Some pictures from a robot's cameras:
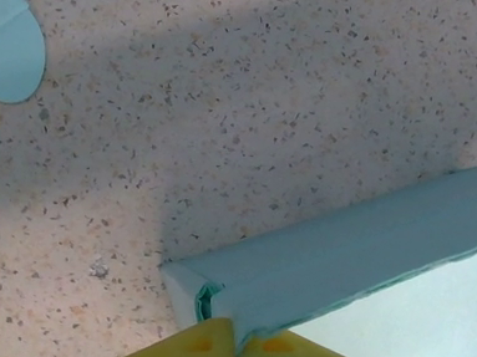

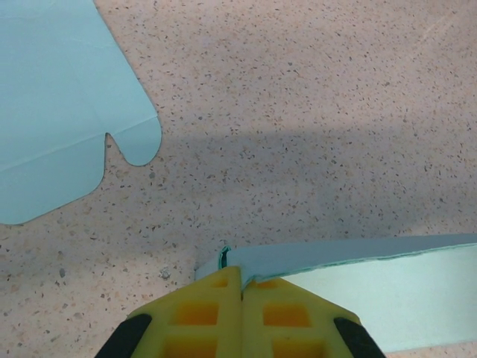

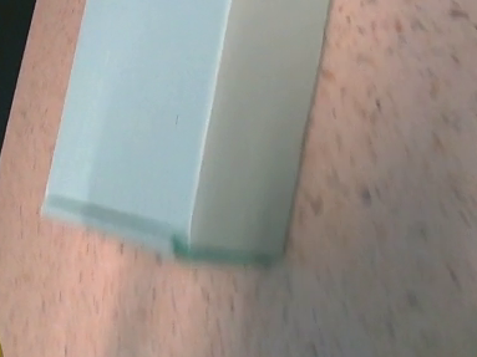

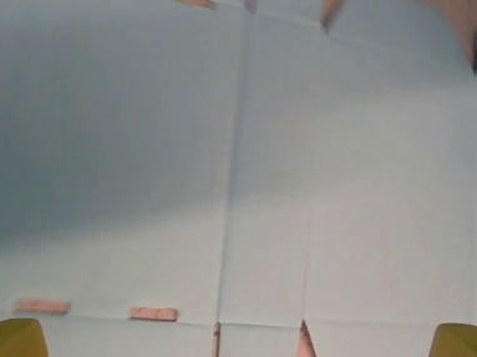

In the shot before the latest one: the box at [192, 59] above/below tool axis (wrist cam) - Up: 3.6 cm.
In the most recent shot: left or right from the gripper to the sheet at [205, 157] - Left.
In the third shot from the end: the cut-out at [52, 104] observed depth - 21.5 cm.
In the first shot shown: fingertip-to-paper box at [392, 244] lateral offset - Right: 3.8 cm.
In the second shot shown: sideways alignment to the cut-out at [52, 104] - Left: 14.3 cm.
